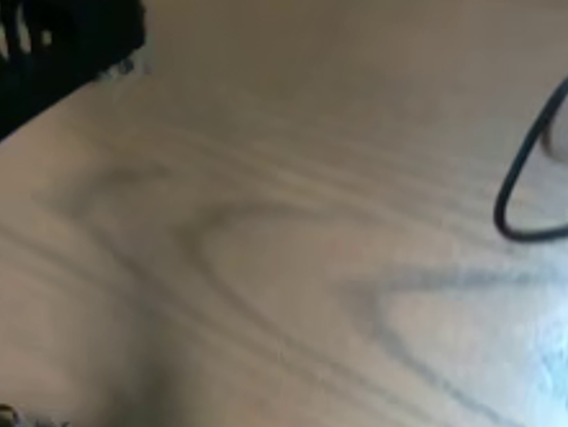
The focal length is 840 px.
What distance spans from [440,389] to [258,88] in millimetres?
167

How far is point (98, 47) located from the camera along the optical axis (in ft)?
0.587

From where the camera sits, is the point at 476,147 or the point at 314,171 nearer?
the point at 476,147

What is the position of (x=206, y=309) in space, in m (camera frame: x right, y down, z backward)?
(-0.039, 0.051, -0.462)

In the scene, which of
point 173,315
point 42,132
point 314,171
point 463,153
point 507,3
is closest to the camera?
point 507,3

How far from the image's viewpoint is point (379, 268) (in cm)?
38.5

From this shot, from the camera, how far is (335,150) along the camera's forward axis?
0.390 metres

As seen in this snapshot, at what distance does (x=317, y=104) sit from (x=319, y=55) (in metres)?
0.023

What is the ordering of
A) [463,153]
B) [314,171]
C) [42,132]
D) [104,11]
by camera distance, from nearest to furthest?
[104,11] → [463,153] → [314,171] → [42,132]

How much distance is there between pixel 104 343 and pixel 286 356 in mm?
139

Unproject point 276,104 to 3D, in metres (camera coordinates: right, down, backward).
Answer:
(-0.002, -0.052, -0.406)

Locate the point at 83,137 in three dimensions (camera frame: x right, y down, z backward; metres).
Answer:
(-0.110, -0.043, -0.500)

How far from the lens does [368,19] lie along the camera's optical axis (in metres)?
0.365

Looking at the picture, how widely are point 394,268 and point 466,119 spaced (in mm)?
78

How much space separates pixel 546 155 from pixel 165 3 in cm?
21.9

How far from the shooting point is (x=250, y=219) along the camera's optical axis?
430 mm

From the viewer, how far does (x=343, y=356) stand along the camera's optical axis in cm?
40.7

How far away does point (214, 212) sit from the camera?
445 mm

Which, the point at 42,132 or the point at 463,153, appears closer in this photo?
the point at 463,153

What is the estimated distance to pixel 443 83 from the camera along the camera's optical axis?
347 millimetres

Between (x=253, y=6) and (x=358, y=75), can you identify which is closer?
(x=358, y=75)

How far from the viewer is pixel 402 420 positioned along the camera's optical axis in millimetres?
391

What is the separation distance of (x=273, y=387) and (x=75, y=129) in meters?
0.188
